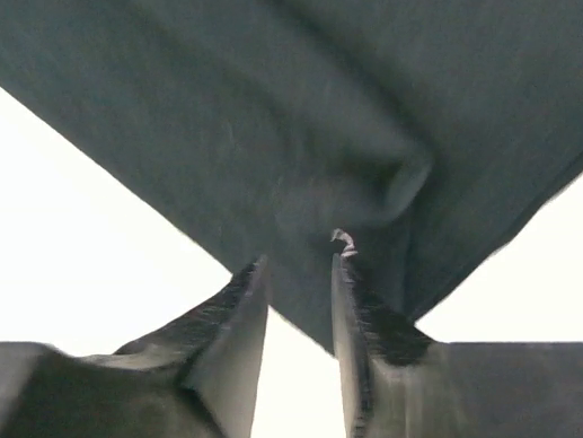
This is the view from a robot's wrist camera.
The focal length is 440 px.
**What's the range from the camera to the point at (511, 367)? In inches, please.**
~1.3 in

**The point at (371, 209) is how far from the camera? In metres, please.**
~0.180 m

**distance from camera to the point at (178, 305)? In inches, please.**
~8.9 in

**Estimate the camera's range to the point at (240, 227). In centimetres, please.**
~19.9 cm

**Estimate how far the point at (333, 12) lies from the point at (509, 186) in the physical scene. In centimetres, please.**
~9.3 cm

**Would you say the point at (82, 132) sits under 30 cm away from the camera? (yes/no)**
Yes

